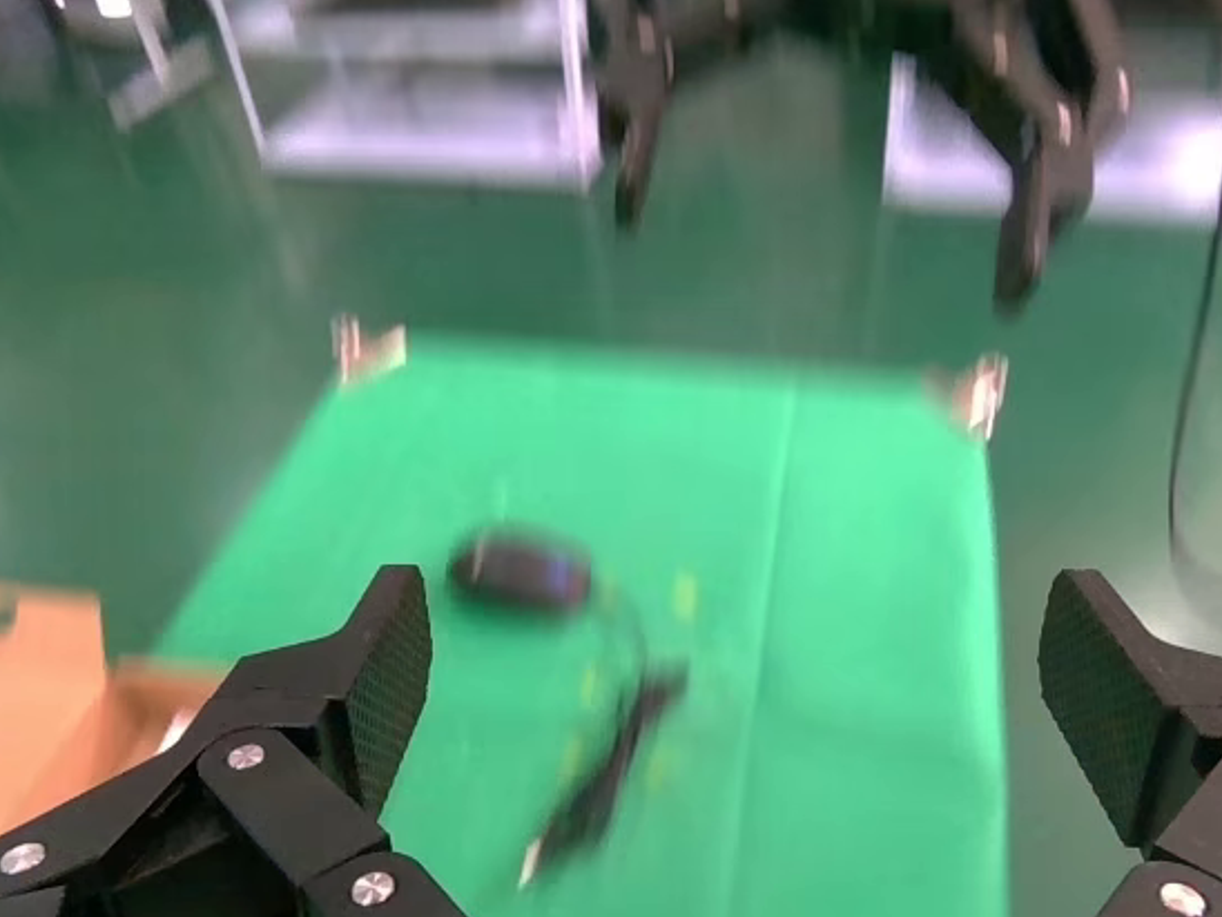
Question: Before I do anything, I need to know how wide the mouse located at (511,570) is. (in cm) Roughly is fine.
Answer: roughly 5 centimeters

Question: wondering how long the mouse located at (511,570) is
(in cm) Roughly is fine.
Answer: roughly 10 centimeters

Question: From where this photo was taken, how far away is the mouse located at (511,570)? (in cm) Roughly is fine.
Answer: roughly 67 centimeters

